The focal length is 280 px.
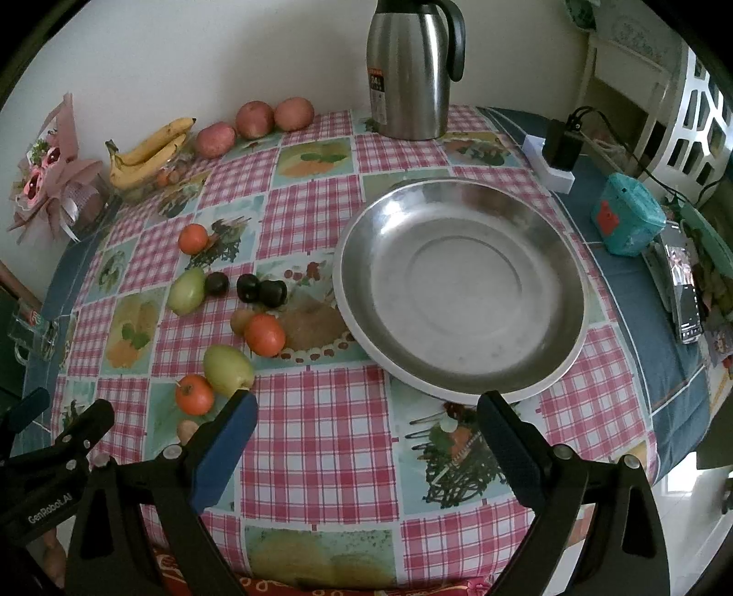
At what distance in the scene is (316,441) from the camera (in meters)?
0.20

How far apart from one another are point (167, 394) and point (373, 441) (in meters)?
0.21

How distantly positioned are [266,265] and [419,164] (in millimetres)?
239

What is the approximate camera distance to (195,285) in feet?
0.80

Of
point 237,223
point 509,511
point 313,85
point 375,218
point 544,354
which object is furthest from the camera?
point 313,85

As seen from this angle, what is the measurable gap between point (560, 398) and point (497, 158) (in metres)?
0.34

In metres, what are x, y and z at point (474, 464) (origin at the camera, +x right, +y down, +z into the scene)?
(0.080, 0.109, 0.174)

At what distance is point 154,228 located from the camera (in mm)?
345

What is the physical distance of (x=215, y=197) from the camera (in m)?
0.35

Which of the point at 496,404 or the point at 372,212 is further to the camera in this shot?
the point at 372,212

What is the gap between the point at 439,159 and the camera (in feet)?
1.11

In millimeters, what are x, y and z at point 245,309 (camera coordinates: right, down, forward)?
(-107, -5, 236)

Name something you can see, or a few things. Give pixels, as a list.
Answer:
- small brown fruit (187, 430)

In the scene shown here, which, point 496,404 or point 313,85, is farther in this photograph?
point 313,85

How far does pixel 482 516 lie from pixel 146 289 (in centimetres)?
43.7

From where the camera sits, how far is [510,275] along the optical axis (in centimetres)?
24.8

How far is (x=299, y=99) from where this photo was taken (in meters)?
0.38

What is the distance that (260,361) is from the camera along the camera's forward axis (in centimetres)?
23.2
